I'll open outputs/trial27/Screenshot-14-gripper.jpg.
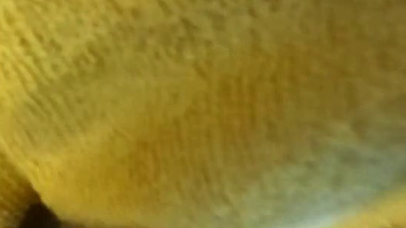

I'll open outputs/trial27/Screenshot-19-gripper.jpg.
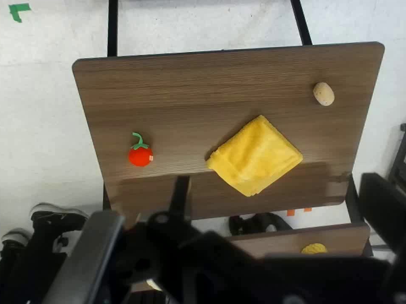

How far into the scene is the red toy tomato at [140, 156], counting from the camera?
0.669 metres.
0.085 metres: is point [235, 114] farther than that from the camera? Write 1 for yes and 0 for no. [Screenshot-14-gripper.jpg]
1
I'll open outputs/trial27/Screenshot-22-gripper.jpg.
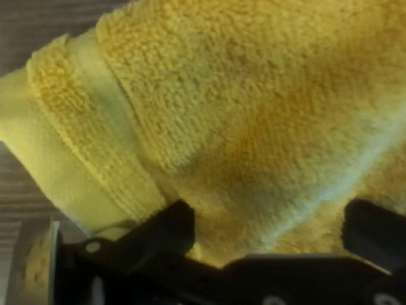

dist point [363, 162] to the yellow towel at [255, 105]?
0.051 metres.
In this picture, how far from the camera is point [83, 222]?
0.136 metres.
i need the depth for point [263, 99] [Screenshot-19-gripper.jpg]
0.666 metres.
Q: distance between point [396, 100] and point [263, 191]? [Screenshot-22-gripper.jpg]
0.060 metres.
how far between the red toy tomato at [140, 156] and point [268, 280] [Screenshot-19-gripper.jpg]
0.610 metres.
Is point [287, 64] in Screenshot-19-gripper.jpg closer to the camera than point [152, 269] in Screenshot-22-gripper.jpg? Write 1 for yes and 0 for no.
0
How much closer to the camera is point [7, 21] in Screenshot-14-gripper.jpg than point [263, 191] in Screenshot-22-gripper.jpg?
0.021 metres.
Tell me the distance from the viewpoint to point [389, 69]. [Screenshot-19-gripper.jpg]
1.348 metres.
